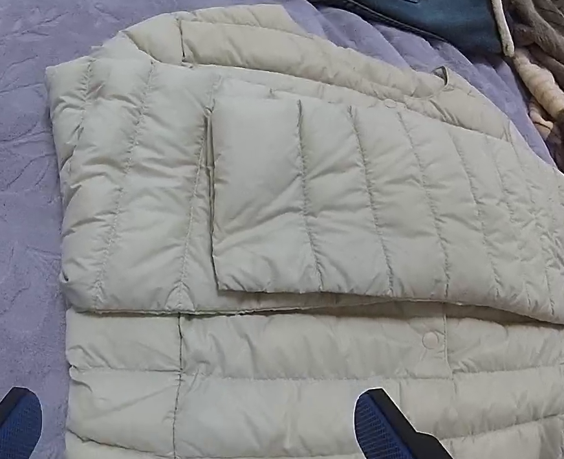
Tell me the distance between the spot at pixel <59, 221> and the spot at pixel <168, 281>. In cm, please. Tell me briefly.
approx 8.4 cm
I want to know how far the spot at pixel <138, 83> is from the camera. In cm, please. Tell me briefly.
Maybe 22.1 cm.
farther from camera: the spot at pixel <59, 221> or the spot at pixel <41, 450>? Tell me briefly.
The spot at pixel <59, 221>, I'd say.
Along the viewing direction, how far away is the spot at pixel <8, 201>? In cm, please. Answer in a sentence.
The spot at pixel <8, 201> sits about 20.3 cm away.
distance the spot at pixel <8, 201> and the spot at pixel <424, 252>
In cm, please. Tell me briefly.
Around 25.5 cm.
